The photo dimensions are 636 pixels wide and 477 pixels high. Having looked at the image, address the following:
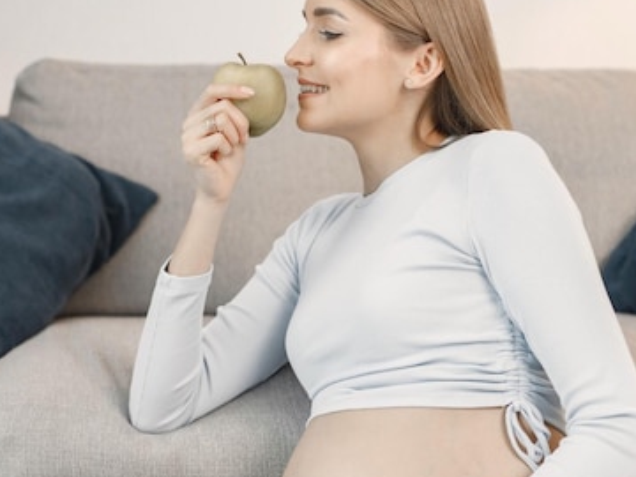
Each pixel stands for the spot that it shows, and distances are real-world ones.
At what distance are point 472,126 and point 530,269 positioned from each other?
1.00 ft

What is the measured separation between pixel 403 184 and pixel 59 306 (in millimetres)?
911

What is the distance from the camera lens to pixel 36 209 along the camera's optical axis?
2.25m

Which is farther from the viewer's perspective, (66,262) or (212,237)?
(66,262)

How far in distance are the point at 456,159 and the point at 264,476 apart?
512mm

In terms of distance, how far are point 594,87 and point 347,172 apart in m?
0.55

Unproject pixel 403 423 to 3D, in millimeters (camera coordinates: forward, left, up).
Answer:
(1377, -92, -199)

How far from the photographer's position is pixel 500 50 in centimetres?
322

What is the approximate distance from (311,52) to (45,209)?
2.93ft

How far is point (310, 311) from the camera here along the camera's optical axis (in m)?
1.51

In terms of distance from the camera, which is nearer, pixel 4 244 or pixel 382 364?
pixel 382 364

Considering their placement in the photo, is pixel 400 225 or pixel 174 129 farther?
pixel 174 129

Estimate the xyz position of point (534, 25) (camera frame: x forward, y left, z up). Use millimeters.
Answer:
(3198, -542, 533)

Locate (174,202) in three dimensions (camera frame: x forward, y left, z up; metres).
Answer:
(2.45, 0.27, 0.07)

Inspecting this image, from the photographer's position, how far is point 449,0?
1.54 metres

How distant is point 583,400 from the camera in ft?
4.19

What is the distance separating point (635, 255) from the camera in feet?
7.66

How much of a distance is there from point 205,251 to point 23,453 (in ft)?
1.18

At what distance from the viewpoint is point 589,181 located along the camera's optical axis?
8.15ft

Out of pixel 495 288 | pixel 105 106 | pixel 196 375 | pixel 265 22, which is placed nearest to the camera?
pixel 495 288

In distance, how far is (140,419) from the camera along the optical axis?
1683mm

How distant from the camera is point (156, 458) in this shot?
1.67 meters

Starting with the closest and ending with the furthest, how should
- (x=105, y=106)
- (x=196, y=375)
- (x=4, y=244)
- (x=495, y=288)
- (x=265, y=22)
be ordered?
1. (x=495, y=288)
2. (x=196, y=375)
3. (x=4, y=244)
4. (x=105, y=106)
5. (x=265, y=22)
